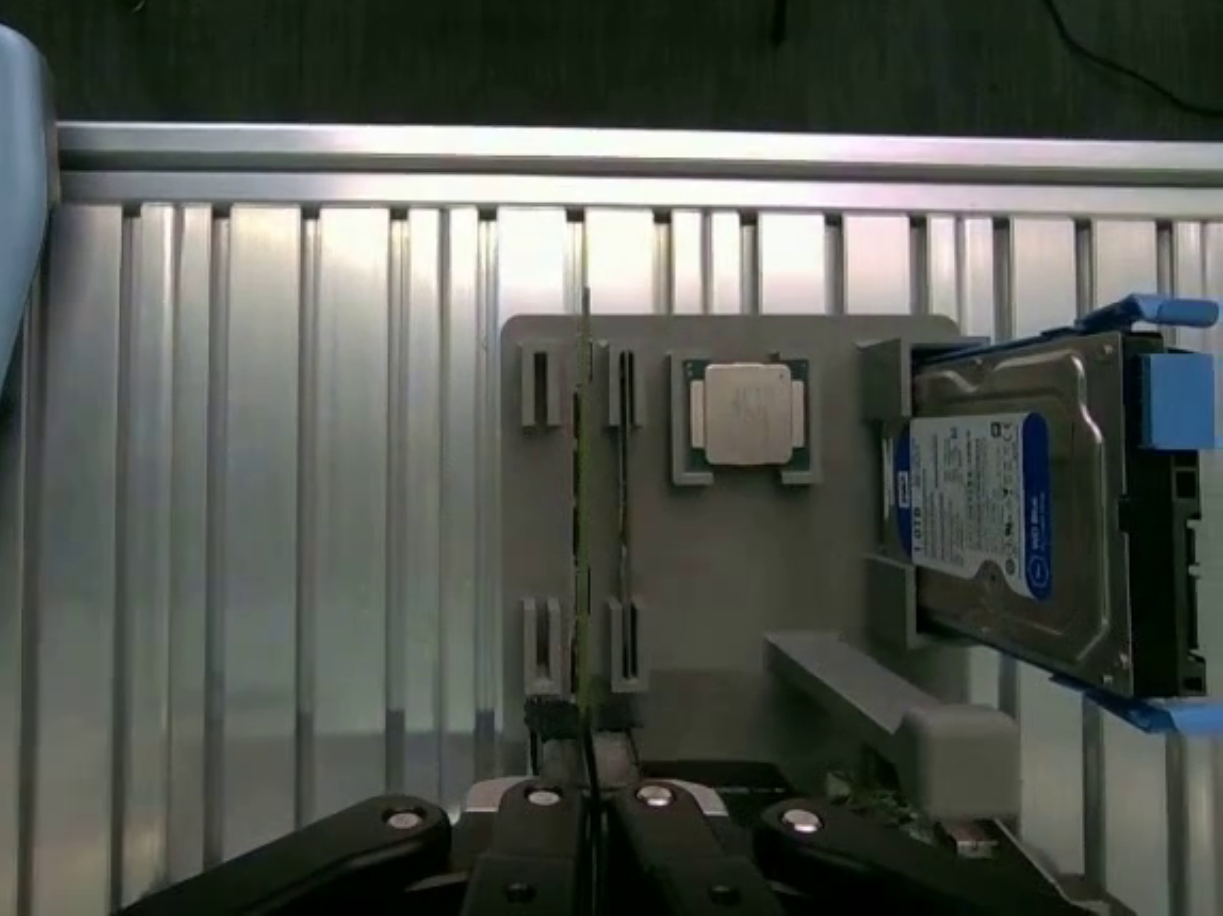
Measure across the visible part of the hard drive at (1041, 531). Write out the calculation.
True span: about 10.3 cm
Edges: (1036, 340), (1046, 668)
Apparent span = sqrt((1046 - 1036)^2 + (668 - 340)^2) = 328 px
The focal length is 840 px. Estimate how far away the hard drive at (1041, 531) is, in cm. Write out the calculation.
Distance from the camera = focal length * true span / apparent span = 840 * 10.3 / 328 = 26.4 cm
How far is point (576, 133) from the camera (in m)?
0.384
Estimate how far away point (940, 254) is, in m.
0.388
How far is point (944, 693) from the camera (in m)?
0.374
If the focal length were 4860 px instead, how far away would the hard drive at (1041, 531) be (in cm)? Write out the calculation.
Distance from the camera = focal length * true span / apparent span = 4860 * 10.3 / 328 = 152.6 cm
